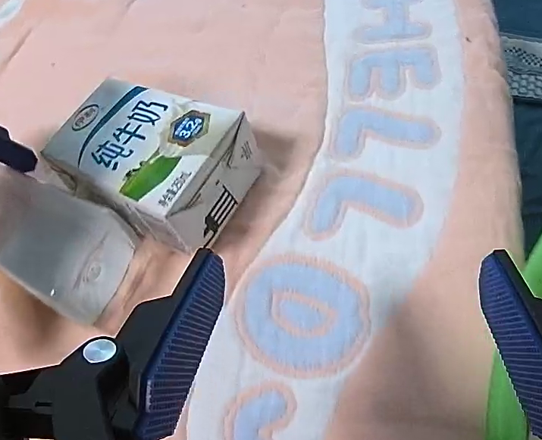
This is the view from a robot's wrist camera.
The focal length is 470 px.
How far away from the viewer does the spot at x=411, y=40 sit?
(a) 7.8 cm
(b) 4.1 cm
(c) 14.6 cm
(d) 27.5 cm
d
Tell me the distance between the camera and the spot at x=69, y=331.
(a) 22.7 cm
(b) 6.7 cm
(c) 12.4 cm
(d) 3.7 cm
a
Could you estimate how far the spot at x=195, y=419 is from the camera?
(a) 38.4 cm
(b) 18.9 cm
b
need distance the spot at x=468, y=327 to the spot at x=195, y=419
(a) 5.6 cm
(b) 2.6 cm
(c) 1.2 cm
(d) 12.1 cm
d
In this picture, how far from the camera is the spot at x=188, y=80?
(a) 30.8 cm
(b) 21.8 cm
a
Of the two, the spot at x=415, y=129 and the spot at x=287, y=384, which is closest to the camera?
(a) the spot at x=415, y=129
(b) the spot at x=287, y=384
b
